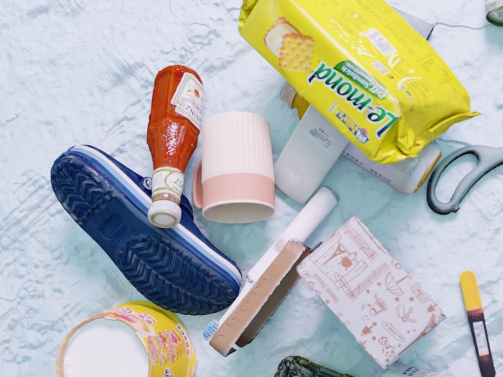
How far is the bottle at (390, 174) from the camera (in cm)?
75.5
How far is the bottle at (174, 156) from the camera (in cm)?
75.3
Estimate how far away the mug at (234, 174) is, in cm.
77.5
